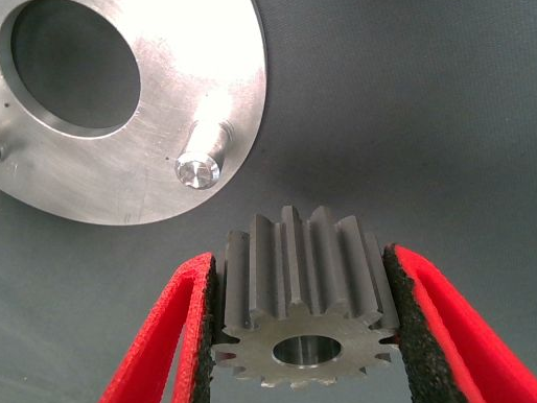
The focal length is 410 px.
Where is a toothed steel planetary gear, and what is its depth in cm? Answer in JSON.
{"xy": [306, 298], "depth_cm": 7.7}
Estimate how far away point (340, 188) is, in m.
0.15
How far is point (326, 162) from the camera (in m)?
0.15
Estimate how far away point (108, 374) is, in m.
0.25
